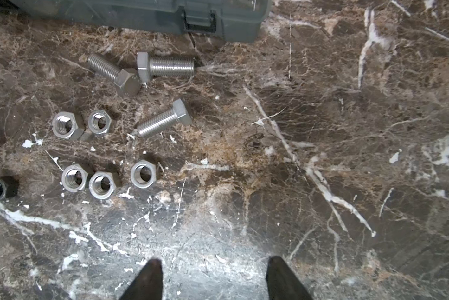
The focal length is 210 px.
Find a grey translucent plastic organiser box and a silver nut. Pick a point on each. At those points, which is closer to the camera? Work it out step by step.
Grey translucent plastic organiser box: pixel (204, 9), depth: about 16.2 cm
Silver nut: pixel (68, 126), depth: about 21.2 cm
Comparison: 16.2 < 21.2
Closer: grey translucent plastic organiser box
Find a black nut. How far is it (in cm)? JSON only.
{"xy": [3, 185], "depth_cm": 20.1}
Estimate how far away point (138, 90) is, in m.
0.206
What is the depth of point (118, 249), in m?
0.205
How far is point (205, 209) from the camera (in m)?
0.203
